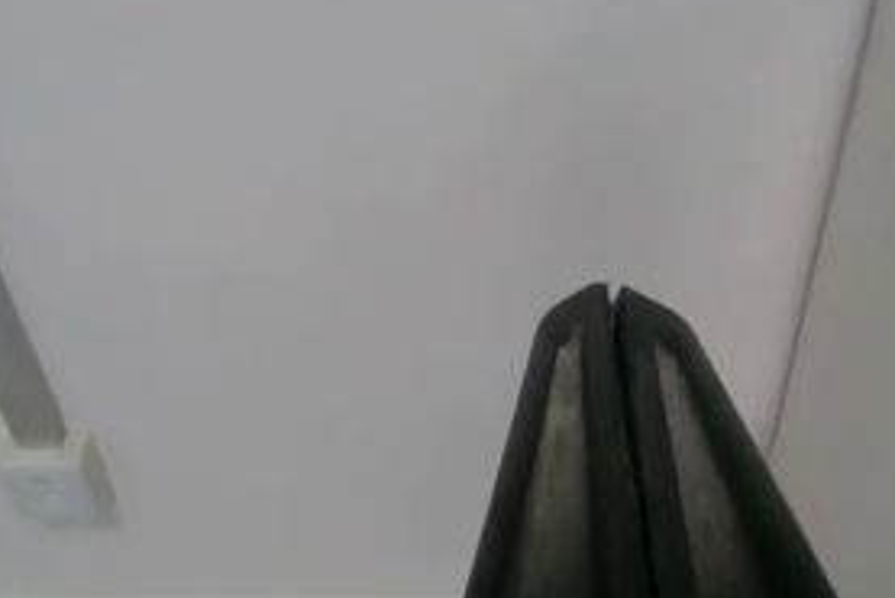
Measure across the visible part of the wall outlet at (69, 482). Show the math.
Actual size ~ 7.3 cm
Endpoints: (10, 497), (104, 474)
Apparent size = sqrt((104 - 10)**2 + (497 - 474)**2) = 97 px
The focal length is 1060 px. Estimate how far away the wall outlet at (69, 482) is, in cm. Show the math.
Distance = focal length * actual size / apparent size = 1060 * 7.3 / 97 = 79.8 cm
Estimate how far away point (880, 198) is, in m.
0.541
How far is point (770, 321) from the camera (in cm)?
70.0
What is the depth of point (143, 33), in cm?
56.0
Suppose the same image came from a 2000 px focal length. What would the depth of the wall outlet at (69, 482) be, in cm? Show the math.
Distance = focal length * actual size / apparent size = 2000 * 7.3 / 97 = 150.5 cm
